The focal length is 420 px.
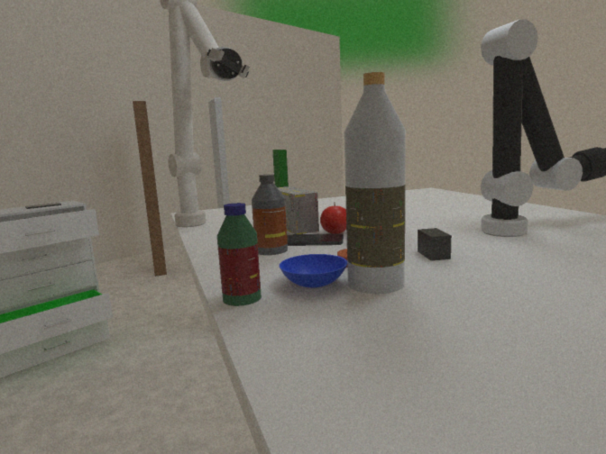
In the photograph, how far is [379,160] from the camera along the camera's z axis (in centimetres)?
56.7

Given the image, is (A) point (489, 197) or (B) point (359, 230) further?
(A) point (489, 197)

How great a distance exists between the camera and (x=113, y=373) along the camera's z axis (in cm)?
212.9

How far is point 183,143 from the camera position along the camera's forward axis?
1110 mm

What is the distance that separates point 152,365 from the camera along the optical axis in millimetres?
2181

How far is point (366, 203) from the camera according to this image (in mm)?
584

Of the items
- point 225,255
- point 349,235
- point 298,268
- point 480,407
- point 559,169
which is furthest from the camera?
point 559,169

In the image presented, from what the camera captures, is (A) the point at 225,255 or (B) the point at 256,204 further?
(B) the point at 256,204

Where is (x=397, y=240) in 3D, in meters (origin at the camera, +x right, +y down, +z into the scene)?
(0.137, 0.020, 0.599)

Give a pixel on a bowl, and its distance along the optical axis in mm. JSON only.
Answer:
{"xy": [313, 267], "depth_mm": 707}

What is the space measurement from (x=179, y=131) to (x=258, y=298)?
0.653 metres

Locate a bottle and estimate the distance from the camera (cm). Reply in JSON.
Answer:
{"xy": [270, 217], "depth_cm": 82.4}

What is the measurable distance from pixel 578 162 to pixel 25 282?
8.090 ft

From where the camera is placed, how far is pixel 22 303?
2.237 metres

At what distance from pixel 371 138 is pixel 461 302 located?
0.254 m

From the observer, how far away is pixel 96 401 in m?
1.907

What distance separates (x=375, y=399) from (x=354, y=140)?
0.342 m

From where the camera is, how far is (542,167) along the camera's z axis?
36.74 inches

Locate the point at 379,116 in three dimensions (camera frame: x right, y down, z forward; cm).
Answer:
(10.4, -15.0, 56.4)

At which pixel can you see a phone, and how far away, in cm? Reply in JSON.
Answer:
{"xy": [315, 240], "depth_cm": 90.9}
